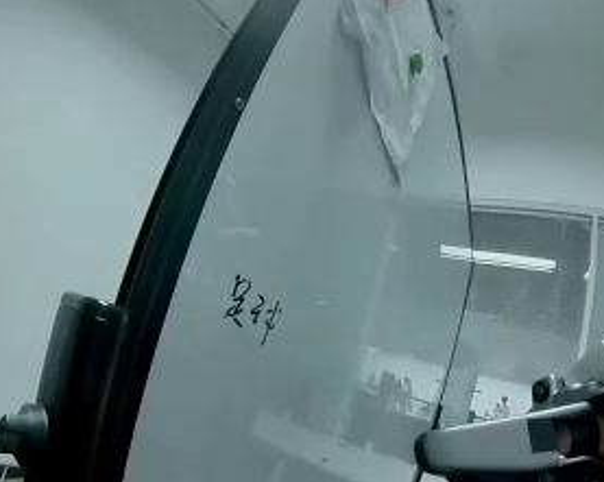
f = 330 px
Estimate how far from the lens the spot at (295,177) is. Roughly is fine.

22 centimetres

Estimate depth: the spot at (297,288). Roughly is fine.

23 centimetres

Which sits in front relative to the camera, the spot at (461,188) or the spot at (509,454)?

The spot at (509,454)

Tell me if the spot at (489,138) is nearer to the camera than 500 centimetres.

Yes

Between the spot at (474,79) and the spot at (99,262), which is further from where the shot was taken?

The spot at (474,79)

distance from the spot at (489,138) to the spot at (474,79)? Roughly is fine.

62 centimetres

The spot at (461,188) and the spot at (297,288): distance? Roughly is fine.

70 centimetres

